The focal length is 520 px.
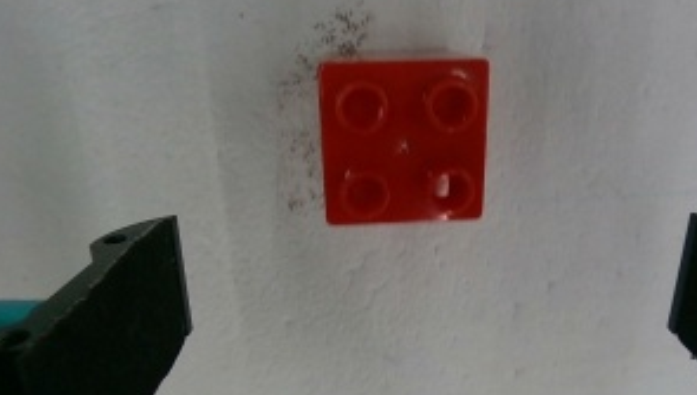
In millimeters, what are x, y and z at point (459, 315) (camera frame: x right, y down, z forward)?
(34, 36, 153)

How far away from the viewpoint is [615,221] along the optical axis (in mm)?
144

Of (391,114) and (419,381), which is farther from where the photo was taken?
(419,381)

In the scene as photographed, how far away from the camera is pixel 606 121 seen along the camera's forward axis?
135 mm

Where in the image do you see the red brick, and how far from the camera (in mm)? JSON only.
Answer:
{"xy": [405, 140], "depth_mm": 118}

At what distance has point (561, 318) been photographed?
0.154m

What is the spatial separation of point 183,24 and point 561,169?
10.5cm

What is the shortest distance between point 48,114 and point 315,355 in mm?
99

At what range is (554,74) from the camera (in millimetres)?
131

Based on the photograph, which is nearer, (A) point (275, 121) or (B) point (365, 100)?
(B) point (365, 100)

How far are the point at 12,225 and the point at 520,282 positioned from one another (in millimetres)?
144

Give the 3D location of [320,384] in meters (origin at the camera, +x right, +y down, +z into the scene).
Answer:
(-0.009, 0.059, 0.161)

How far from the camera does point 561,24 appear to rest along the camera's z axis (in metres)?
0.128

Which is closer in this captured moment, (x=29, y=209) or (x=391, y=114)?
(x=391, y=114)

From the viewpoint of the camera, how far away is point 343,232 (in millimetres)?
145

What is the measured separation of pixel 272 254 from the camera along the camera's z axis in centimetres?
14.7

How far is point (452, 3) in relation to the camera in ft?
0.414

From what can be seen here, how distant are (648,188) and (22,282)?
0.180m
